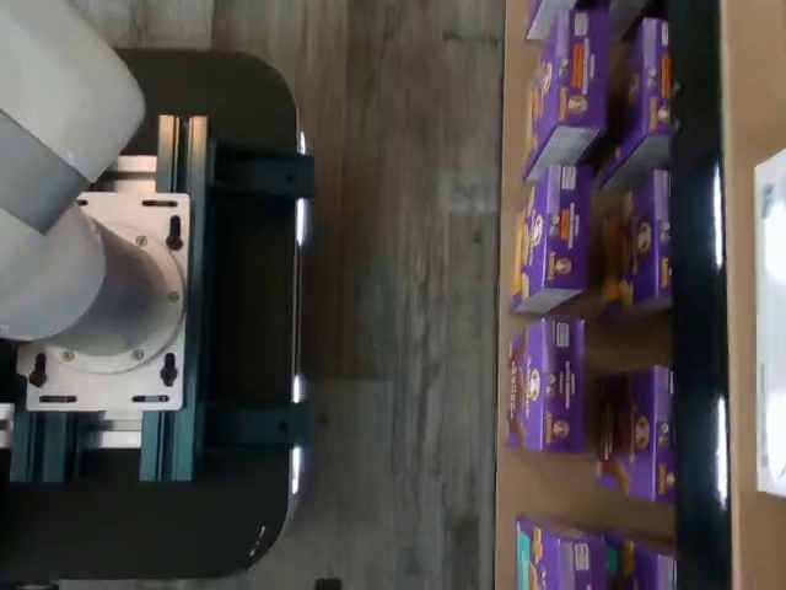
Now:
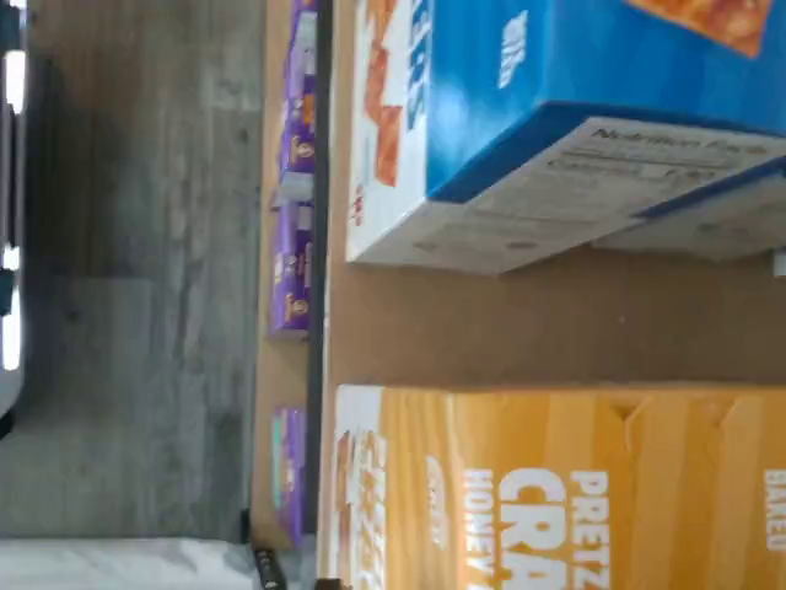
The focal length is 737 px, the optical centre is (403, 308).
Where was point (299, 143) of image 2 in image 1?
[556, 259]
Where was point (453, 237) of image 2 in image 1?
out of view
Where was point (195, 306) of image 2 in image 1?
[434, 408]
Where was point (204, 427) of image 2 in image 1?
[443, 531]
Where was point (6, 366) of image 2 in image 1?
[293, 491]
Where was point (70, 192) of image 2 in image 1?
[321, 299]
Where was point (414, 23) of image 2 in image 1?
out of view
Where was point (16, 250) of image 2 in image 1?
[298, 378]
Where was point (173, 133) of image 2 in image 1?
[412, 238]
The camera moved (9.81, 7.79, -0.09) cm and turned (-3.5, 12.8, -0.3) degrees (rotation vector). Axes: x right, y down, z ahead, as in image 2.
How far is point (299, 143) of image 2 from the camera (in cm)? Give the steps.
In image 1: (556, 259)
Lens distortion: small
Without the rotation = (556, 259) rotated by (3.5, -12.8, 0.3) degrees = (390, 215)
Shift in x = 390 - 299 = 91 px
Pixels from centre = 390 - 403 = -13 px
Depth = (focal length × move right - pixels from centre × move ahead) / shift = (737 × 9.81 - (-13) × (-0.09)) / 91 = (7229.97 - 1.17) / 91 = 7228.8 / 91 = 79.4 cm
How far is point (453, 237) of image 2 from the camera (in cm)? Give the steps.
In image 1: out of view, so can't triangulate
Estimated depth ≈ 25.8 cm
